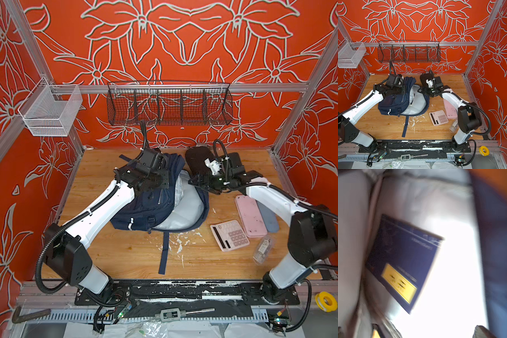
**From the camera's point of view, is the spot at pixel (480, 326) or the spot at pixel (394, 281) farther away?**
The spot at pixel (394, 281)

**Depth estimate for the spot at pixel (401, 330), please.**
9.1 in

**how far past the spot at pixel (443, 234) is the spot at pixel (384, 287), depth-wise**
3.1 in

